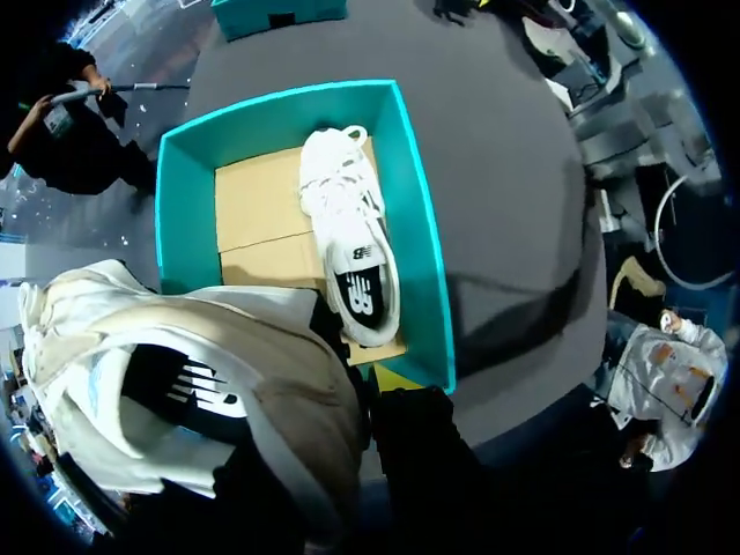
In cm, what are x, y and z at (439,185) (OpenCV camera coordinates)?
(13.0, -15.2, 37.3)

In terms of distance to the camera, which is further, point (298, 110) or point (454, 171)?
point (454, 171)

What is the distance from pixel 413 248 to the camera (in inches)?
10.94

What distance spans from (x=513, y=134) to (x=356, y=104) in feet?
1.211

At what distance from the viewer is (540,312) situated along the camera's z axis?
0.402 metres

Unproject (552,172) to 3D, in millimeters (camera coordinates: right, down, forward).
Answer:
(439, -240, 399)

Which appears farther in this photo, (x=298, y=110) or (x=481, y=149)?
(x=481, y=149)

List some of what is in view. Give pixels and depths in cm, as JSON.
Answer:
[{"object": "box", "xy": [422, 256], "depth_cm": 25.8}]

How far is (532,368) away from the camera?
40.6 cm

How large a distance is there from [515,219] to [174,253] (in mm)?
544

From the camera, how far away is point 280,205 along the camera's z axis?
0.343 meters

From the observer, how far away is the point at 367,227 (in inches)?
10.15

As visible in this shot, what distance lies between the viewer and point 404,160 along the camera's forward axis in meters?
0.250

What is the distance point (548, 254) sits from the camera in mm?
400

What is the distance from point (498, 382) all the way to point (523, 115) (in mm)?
604

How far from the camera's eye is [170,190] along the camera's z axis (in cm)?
22.0

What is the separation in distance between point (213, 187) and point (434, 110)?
41.5cm

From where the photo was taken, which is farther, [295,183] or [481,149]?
[481,149]
